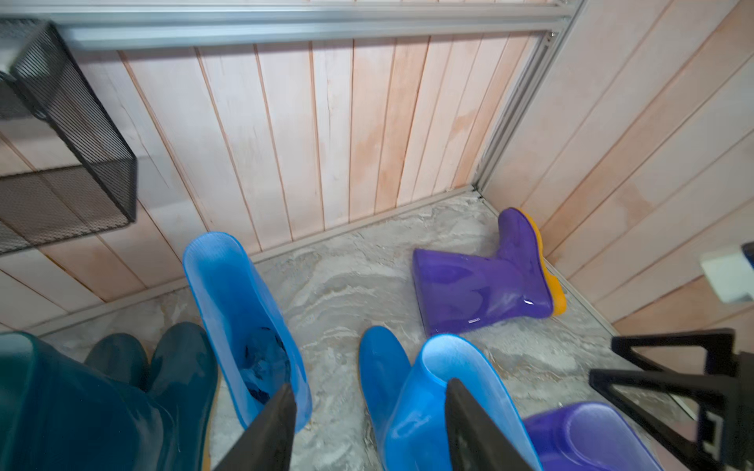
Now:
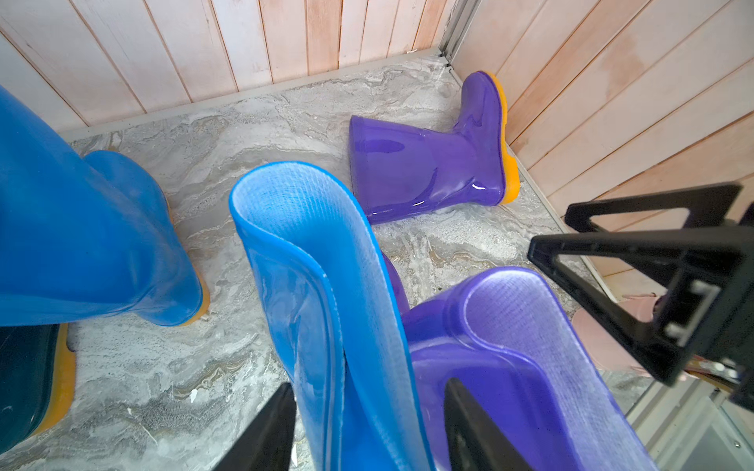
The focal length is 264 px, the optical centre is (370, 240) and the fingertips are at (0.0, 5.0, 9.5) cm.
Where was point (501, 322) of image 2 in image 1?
[596, 443]
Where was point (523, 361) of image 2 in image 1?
out of view
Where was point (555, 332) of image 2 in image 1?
[635, 453]
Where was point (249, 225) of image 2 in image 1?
[434, 378]
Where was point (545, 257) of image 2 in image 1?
[603, 387]
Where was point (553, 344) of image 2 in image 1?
[636, 462]
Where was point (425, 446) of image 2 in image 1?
out of view
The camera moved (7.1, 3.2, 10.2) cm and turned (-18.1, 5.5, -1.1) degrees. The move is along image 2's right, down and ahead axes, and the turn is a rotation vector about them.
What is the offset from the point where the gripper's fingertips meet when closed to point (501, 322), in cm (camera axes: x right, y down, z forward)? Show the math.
Same point in image 1: (596, 443)
Lens distortion: small, but non-square pixels can throw off triangulation
Depth ≈ 12.3 cm
Right of the camera ≈ 6.1 cm
Down from the camera ≈ 3.6 cm
From the fingertips = (right, down, depth) - fingertips = (6.1, 3.6, 12.3) - (0.0, 5.0, 9.5) = (6.1, -1.4, 2.8) cm
Between the fingers? no
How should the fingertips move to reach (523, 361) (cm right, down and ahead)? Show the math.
Same point in image 1: out of view, so can't triangulate
Depth ≈ 12.3 cm
Right of the camera ≈ 7.2 cm
Down from the camera ≈ 5.2 cm
From the fingertips = (right, down, depth) - fingertips = (7.2, 5.2, 12.3) - (0.0, 5.0, 9.5) = (7.2, 0.2, 2.8) cm
Between the fingers? no
